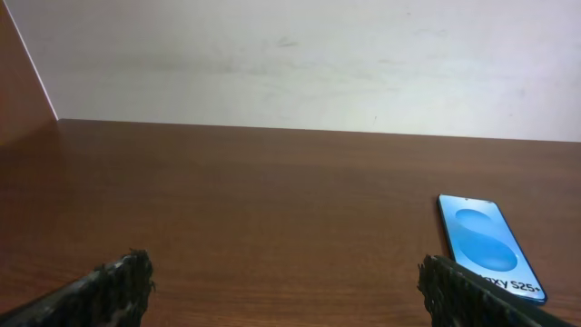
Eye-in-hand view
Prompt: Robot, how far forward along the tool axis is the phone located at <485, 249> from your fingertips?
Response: ~18.2 cm.

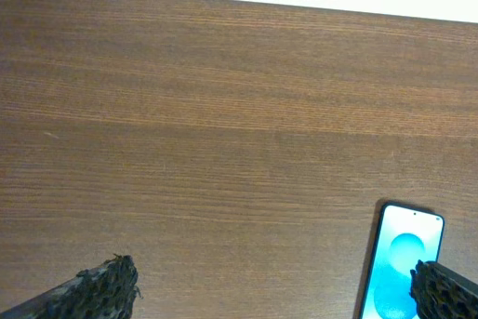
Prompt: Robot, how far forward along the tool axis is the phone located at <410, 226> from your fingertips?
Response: ~21.1 cm.

